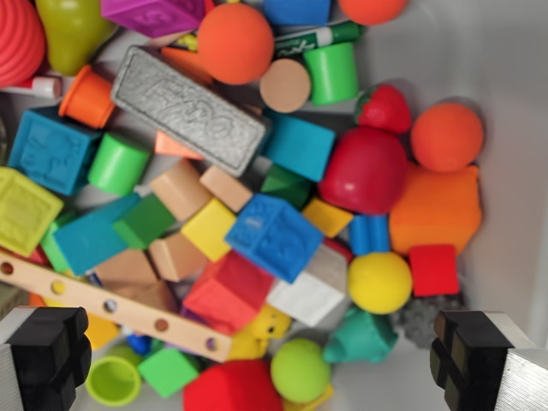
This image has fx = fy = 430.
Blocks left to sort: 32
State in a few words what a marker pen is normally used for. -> Writing or drawing
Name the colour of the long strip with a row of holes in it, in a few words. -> Light tan or beige
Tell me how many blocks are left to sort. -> There are 32 blocks left to sort.
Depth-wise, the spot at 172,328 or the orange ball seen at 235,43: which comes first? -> the orange ball seen at 235,43
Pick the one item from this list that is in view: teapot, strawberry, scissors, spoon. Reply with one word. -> Strawberry
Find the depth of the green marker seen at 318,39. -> approx. 37.1 centimetres
